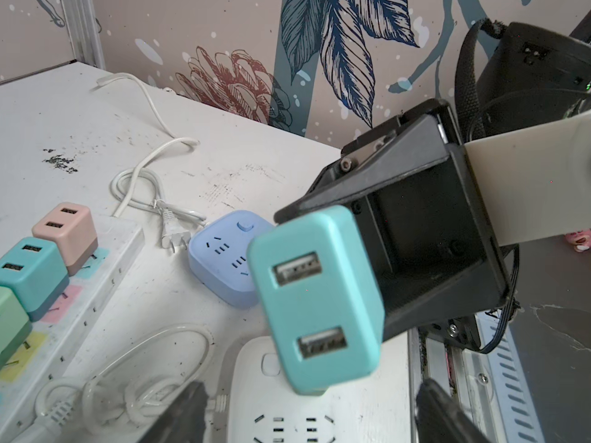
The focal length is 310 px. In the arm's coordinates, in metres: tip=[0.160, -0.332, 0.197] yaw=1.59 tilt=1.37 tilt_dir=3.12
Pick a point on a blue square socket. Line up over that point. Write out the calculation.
Blue square socket: at (319, 295)
Spot straight below the gripper: (307, 395)
Gap right in the image ≈ -0.005 m (as if seen from straight overhead; perspective puts the point's pixel right of the landing spot)
Gap up in the image ≈ 0.005 m
Image right, in the arm's axes = (cos(yaw), sin(yaw)) = (cos(1.59), sin(1.59)) = (-0.019, 1.000)
Image up, in the arm's axes = (-sin(yaw), cos(yaw)) = (-1.000, -0.019)
Move = gap right * image right + gap up * image up = -0.005 * (-0.019, 1.000) + 0.005 * (-1.000, -0.019) = (-0.005, -0.005) m
Goal = tip + move = (0.160, -0.332) + (-0.005, -0.005) = (0.155, -0.337) m
Distance to move = sqrt((-0.005)^2 + (-0.005)^2) = 0.007 m
Lined up already (within 0.02 m)? 0.007 < 0.02, so yes
